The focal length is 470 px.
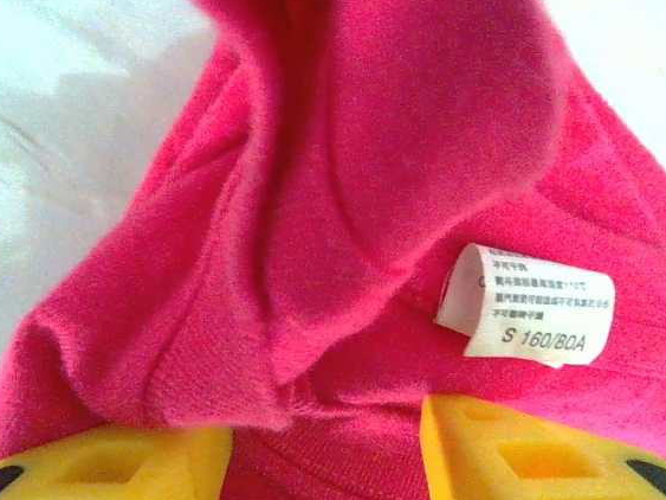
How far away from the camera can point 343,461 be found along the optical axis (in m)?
0.09

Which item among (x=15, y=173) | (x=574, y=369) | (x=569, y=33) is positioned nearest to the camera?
(x=15, y=173)

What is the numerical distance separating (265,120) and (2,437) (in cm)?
6.5

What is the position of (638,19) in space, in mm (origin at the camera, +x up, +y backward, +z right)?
(64, -129, 84)

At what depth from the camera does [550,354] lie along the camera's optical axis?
0.09m

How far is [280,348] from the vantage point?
0.08 m

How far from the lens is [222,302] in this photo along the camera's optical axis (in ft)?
0.25

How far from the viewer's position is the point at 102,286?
0.07 metres

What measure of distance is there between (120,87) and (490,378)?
87mm

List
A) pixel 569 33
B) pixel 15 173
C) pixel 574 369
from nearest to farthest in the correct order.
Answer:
pixel 15 173, pixel 574 369, pixel 569 33

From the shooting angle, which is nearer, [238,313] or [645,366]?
[238,313]

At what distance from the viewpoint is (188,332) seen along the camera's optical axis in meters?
0.08

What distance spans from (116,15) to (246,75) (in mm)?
24

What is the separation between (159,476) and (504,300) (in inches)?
2.53

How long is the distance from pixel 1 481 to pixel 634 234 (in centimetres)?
12.4

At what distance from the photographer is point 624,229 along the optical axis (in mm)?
104

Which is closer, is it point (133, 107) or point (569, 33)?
point (133, 107)

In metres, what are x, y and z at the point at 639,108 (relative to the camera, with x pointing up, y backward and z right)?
(0.041, -0.137, 0.090)

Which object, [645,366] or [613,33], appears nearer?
[645,366]

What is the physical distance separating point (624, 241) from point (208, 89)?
0.303 feet

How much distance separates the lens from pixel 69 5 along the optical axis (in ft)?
0.24

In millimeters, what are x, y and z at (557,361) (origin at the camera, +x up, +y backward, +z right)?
(-22, -94, 45)

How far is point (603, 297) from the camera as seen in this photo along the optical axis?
0.09 metres
